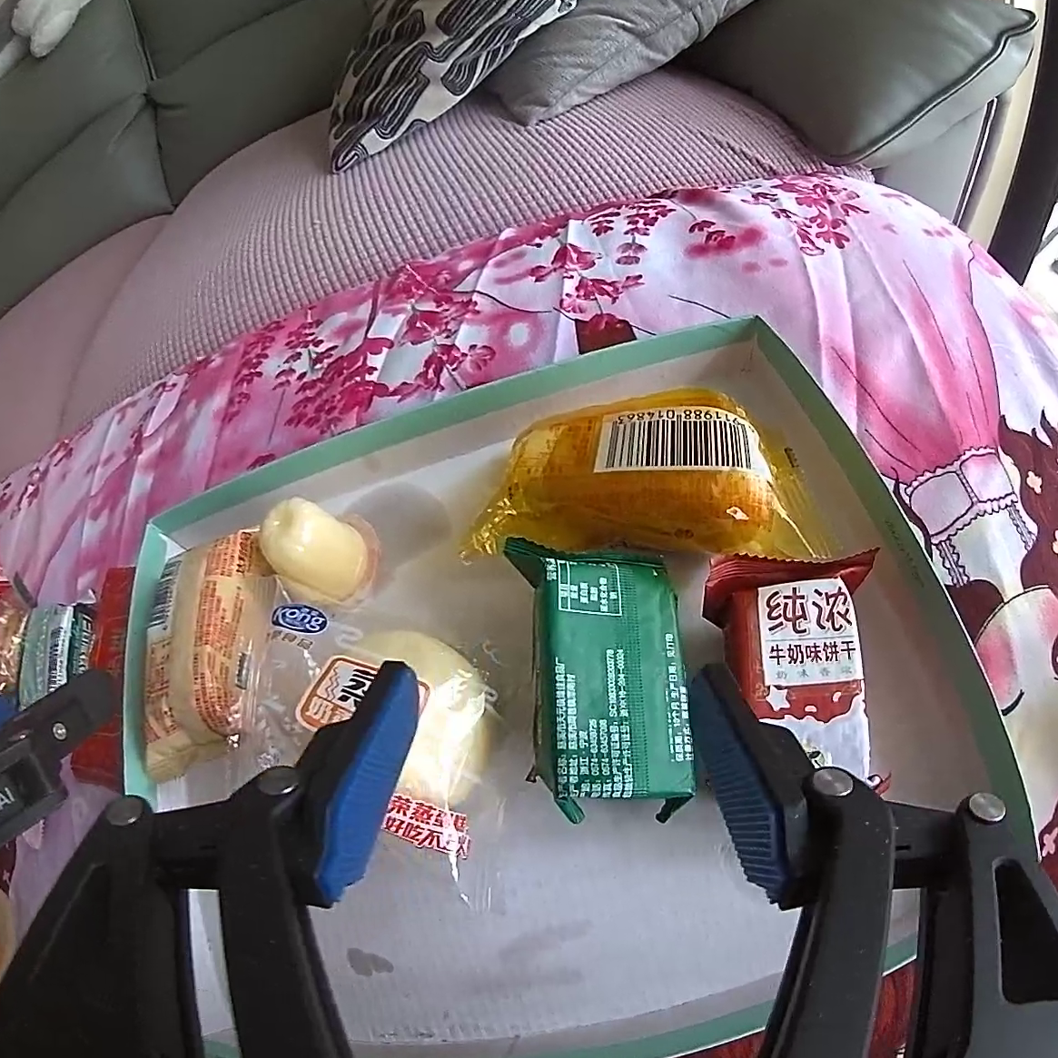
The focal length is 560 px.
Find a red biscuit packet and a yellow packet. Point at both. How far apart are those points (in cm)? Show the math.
Red biscuit packet: at (96, 764), depth ~ 17.5 cm
Yellow packet: at (677, 469), depth ~ 15.6 cm
Gap across the image ~ 27.4 cm
Depth gap = 17.5 - 15.6 = 1.9 cm
Distance = sqrt(gap across the image**2 + depth gap**2) = sqrt(27.4**2 + 1.9**2) = 27.5 cm
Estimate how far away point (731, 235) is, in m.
0.276
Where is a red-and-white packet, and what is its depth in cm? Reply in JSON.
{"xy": [788, 616], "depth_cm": 15.1}
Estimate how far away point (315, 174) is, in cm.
40.0
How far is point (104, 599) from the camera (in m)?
0.222
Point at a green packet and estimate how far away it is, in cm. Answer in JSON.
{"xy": [611, 706], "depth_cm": 14.1}
